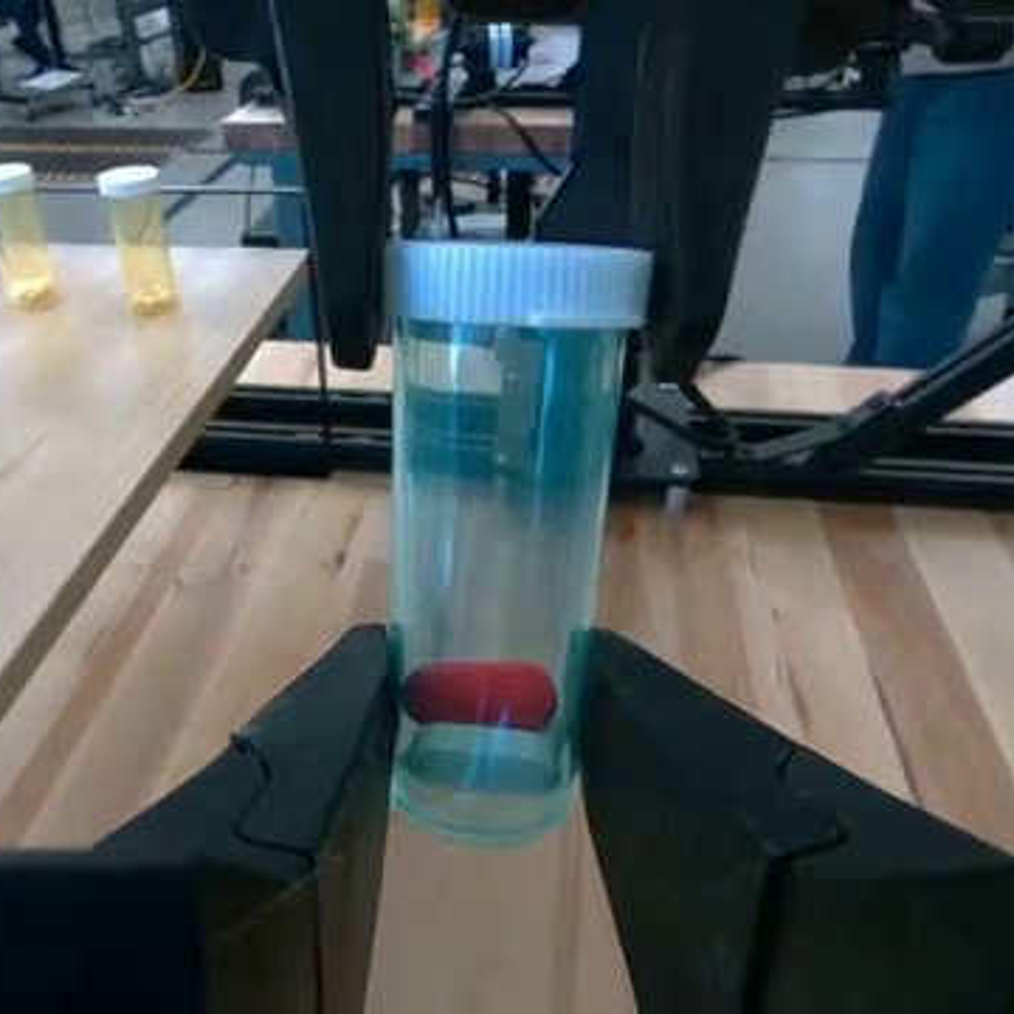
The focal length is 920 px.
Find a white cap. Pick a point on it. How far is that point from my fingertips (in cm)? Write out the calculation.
Where the fingertips would meet: at (499, 674), depth ≈ 11.0 cm
White cap: at (460, 283), depth ≈ 8.6 cm
Ahead = object depth − fingertip depth = 8.6 − 11.0 = -2.4 cm
Right of the fingertips ≈ -0.6 cm
Down from the fingertips ≈ -4.1 cm
Straight-line distance = √(ahead² + right² + down²) = √((-2.4)² + (-0.6)² + (-4.1)²) = 4.8 cm
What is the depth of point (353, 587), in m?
0.488
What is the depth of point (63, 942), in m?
0.035
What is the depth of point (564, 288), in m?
0.085
